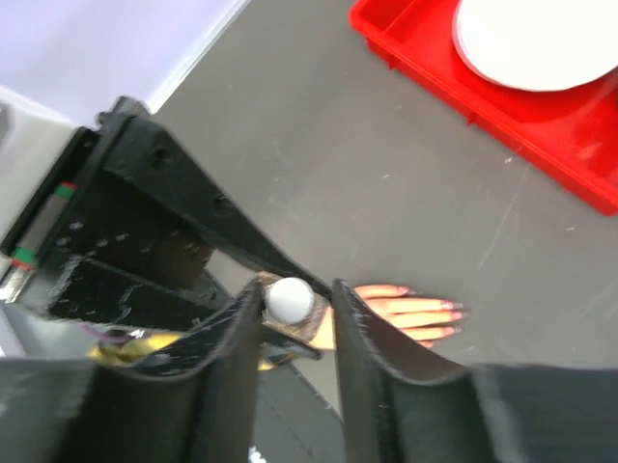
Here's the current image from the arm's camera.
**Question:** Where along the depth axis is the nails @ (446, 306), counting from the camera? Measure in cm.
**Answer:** 45.9

